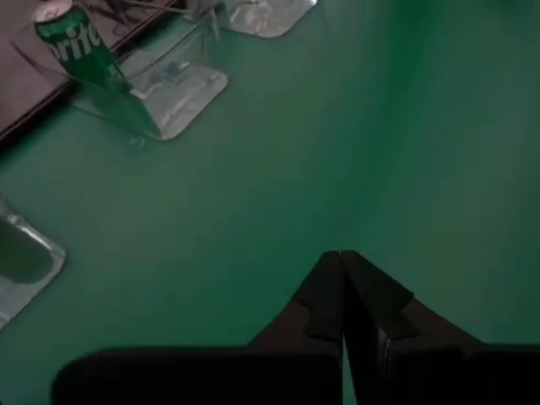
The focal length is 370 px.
Input: Which one's further back, the spot at pixel (380, 74) or the spot at pixel (3, 72)?
Output: The spot at pixel (3, 72).
Input: Which one's further back, the spot at pixel (503, 59) or the spot at pixel (194, 276)?
Output: The spot at pixel (503, 59).
Input: Which one's further back, the spot at pixel (66, 308) or the spot at pixel (506, 32)?
Output: The spot at pixel (506, 32).
Input: Please determine how far apart the spot at pixel (194, 276) and the spot at pixel (88, 263) are. I need it in centimeters. Round it.
Output: 12 cm.
Input: How far back from the lens is the spot at pixel (88, 263)? I need it in centimeters. Round it.
Output: 40 cm.
Input: How far is the spot at pixel (503, 59) located from the spot at pixel (380, 74)? I need it in centimeters. Round it.
Output: 16 cm.
